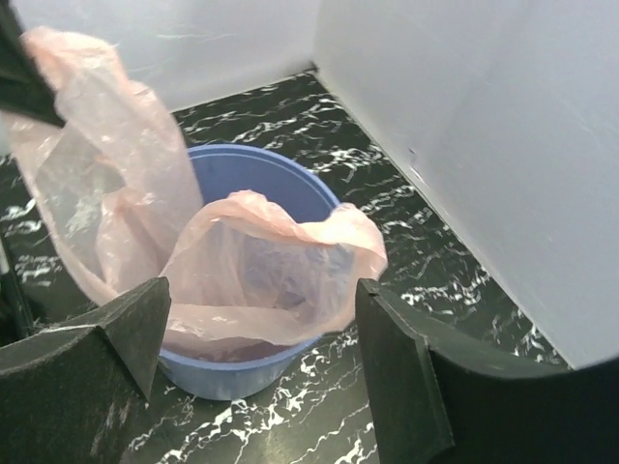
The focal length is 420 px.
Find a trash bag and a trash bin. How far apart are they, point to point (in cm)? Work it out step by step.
Trash bag: at (104, 168), depth ≈ 31.3 cm
Trash bin: at (236, 168), depth ≈ 47.9 cm
Gap in the image plane ≈ 8.5 cm
Depth gap = 47.9 − 31.3 = 16.6 cm
Straight-line distance = √(gap in the image plane² + depth gap²) = √(8.5² + 16.6²) = 18.6 cm
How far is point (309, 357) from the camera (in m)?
0.629
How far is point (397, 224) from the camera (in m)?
0.783
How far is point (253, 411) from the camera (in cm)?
57.8
